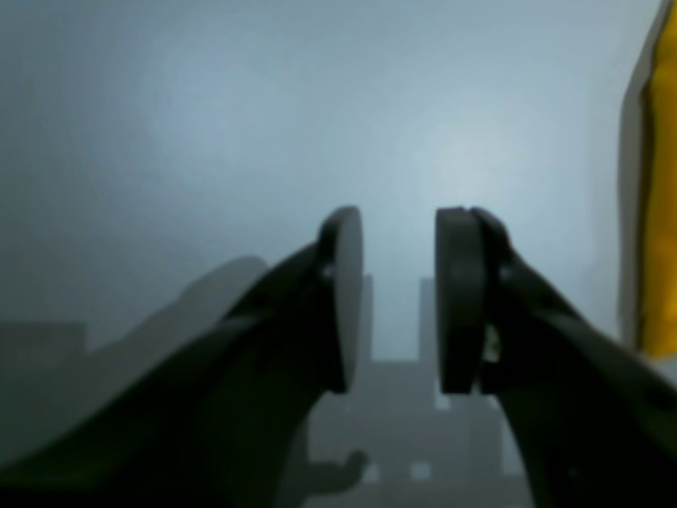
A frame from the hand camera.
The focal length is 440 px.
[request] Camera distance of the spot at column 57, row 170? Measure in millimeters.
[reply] roughly 179 millimeters
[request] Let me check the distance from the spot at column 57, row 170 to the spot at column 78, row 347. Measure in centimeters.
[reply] roughly 6.6 centimeters
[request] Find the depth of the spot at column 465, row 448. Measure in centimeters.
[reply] roughly 18.4 centimeters
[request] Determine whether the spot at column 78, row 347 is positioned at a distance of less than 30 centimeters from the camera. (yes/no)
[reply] yes
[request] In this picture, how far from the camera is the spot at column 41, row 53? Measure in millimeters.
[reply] roughly 178 millimeters
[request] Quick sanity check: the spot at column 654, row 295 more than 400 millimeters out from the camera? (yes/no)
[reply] no
